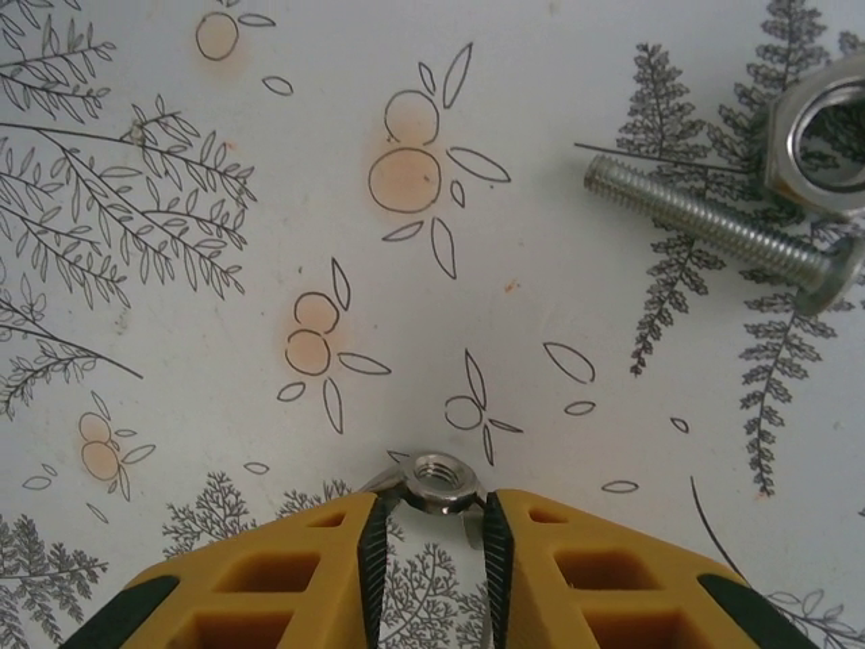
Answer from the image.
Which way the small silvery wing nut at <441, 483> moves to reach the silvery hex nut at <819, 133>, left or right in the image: right.
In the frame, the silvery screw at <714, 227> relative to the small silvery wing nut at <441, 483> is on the right.
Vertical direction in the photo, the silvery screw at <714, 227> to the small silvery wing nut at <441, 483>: down.
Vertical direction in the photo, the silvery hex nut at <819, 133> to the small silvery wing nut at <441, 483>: down.
